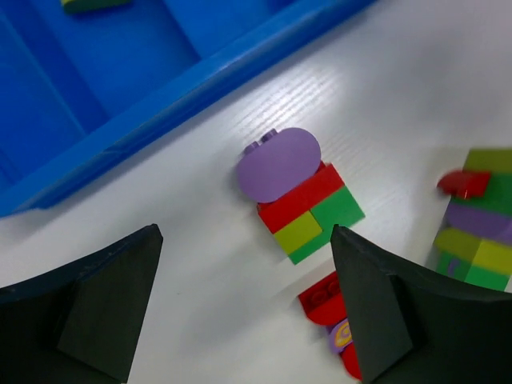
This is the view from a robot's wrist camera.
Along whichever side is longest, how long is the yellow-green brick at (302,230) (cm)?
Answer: 3.1
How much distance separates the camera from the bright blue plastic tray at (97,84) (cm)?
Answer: 23.1
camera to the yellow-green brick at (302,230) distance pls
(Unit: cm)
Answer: 22.6
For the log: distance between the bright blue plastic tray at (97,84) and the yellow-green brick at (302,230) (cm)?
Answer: 18.6
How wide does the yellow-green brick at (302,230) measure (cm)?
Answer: 1.8
